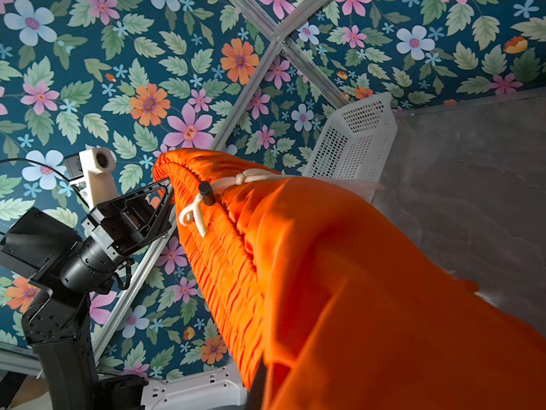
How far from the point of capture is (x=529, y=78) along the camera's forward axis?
504 mm

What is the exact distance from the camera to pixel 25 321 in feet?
1.238

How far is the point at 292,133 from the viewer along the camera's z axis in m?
0.918

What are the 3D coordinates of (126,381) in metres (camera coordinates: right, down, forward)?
(-0.274, 0.310, 0.537)

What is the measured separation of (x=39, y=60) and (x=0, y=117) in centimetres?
14.5

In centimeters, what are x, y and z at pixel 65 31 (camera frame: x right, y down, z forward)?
(-48.5, -38.2, 64.3)

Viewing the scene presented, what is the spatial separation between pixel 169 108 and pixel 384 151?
0.613 meters

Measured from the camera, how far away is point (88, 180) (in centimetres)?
36.9

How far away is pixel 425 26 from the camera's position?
0.542 m

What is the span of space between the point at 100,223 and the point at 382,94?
0.714 meters

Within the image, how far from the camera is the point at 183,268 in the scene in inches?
32.92

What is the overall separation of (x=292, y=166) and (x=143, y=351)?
708 mm

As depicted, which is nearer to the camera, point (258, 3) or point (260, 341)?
point (260, 341)

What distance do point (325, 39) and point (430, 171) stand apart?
1.457ft

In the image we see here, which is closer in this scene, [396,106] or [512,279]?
[512,279]

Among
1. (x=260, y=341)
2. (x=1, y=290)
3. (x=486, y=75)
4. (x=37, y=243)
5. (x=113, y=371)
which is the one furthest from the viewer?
(x=113, y=371)

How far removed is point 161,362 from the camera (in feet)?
2.822

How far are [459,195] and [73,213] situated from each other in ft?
2.981

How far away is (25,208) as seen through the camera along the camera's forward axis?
0.674m

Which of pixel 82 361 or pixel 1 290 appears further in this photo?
pixel 1 290

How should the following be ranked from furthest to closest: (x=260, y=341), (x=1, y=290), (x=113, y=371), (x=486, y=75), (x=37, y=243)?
1. (x=113, y=371)
2. (x=1, y=290)
3. (x=486, y=75)
4. (x=37, y=243)
5. (x=260, y=341)

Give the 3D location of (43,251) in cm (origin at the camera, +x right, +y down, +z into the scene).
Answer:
(-29.6, 5.6, 36.9)

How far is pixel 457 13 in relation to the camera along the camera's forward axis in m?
0.486
